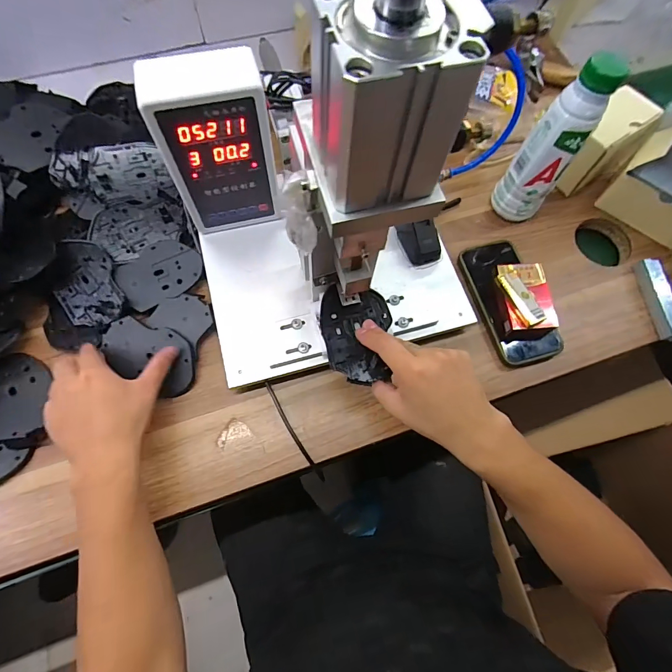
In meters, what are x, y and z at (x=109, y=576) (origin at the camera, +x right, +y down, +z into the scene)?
(-0.189, 0.200, 0.313)

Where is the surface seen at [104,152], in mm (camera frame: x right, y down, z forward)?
(-289, -229, 468)

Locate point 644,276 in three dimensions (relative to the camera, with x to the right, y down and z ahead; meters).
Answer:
(0.411, -0.079, 0.499)

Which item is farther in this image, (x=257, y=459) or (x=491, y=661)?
(x=257, y=459)

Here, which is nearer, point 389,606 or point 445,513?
point 389,606

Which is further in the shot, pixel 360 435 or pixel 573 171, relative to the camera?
pixel 573 171

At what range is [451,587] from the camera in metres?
0.439

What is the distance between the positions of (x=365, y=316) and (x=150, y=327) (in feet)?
0.825

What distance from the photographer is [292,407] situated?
43.3 cm

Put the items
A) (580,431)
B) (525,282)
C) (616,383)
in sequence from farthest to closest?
(580,431) → (616,383) → (525,282)

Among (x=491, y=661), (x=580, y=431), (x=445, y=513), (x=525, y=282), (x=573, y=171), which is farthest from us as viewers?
(x=580, y=431)

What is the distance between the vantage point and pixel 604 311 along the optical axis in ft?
1.612

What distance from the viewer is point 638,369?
89.1 cm

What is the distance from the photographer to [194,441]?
1.361ft

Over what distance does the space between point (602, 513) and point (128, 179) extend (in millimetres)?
642

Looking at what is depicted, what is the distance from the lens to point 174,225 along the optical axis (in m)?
0.482

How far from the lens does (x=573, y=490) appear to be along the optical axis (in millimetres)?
346

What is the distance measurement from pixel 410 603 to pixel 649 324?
44.9cm

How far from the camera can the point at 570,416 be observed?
1.087m

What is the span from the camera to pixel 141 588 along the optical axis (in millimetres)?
322

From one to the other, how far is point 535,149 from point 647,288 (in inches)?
9.52

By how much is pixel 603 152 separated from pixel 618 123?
0.054m

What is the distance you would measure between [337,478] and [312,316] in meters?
0.672
